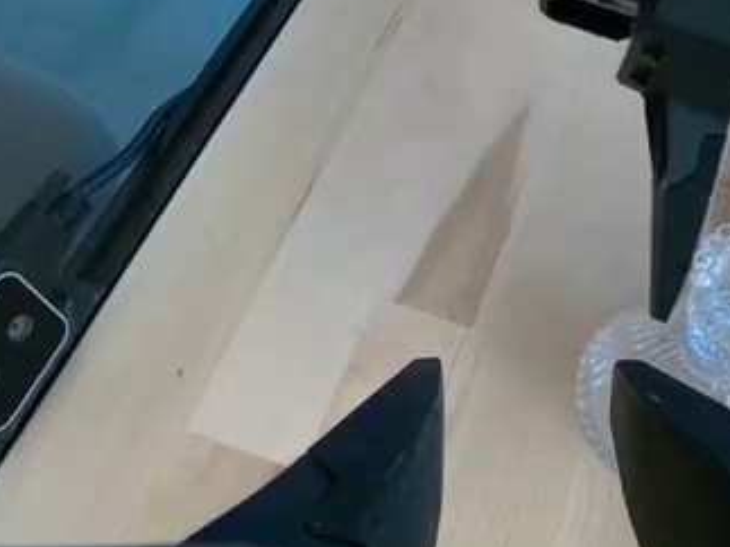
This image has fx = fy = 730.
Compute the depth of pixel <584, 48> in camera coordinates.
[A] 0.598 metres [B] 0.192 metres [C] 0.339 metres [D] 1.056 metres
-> C
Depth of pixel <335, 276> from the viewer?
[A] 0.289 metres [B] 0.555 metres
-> A
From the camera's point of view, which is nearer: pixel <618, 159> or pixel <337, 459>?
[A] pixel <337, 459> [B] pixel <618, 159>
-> A
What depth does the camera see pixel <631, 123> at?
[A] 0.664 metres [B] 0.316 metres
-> B
